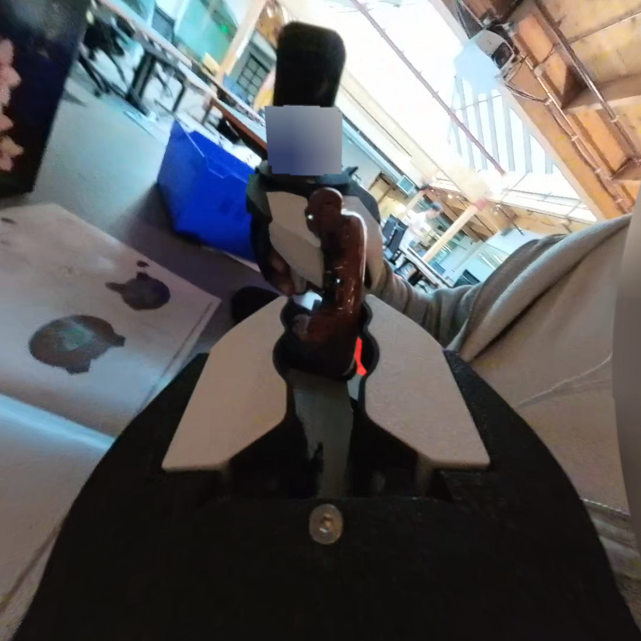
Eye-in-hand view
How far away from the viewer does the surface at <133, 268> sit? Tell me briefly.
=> Somewhere near 29.0 cm.
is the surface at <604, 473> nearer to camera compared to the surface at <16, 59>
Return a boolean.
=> true
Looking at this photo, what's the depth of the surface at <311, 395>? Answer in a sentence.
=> The surface at <311, 395> sits about 31.9 cm away.
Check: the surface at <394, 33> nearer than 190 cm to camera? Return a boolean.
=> false
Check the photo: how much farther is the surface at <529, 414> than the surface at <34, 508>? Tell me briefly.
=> Approximately 7.6 cm.
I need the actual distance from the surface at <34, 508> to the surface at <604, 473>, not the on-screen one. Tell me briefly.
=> Somewhere around 28.0 cm.
